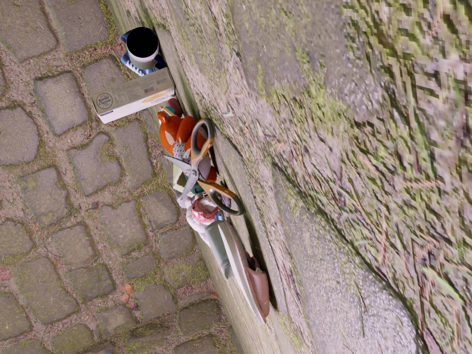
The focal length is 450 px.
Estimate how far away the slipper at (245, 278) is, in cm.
91.4
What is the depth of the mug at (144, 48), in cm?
114.7
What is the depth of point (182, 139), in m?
0.95
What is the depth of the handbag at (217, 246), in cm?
111.6
